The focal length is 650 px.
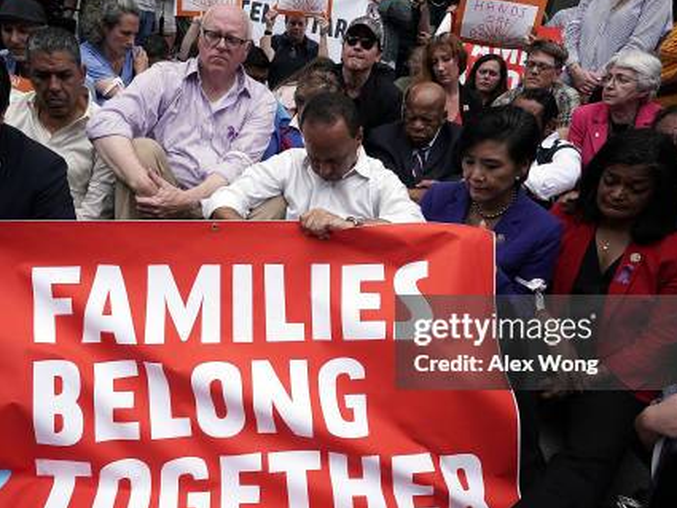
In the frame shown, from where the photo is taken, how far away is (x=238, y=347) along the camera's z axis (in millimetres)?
2272

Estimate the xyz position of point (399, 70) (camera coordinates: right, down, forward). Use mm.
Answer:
(639, -1941, 6912)

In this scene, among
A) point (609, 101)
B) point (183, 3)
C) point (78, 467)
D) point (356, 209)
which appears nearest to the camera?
point (78, 467)

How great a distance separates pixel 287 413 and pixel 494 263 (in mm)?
910

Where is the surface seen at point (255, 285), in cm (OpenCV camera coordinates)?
(-30, 11, 233)

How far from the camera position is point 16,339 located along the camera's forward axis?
7.11 feet

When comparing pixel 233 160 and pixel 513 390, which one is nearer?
pixel 513 390

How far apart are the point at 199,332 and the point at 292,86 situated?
2976mm

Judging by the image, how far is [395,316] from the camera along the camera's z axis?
235cm

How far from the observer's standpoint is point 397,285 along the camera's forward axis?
2.38 metres

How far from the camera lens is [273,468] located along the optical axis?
7.06ft

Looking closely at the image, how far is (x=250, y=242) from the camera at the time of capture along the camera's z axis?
236 cm

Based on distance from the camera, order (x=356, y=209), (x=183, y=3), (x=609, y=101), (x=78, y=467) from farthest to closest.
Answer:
(x=183, y=3)
(x=609, y=101)
(x=356, y=209)
(x=78, y=467)

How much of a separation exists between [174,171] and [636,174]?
2118 millimetres

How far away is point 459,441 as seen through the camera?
7.32ft

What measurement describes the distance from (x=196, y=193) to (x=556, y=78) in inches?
116

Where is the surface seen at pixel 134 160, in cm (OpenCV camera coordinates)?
(-93, -43, 294)

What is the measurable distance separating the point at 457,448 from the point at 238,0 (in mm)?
4898

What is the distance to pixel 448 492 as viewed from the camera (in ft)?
7.10

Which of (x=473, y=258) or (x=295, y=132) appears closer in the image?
(x=473, y=258)

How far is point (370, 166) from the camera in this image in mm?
2894

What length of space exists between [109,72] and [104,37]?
237mm

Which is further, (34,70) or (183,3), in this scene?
(183,3)
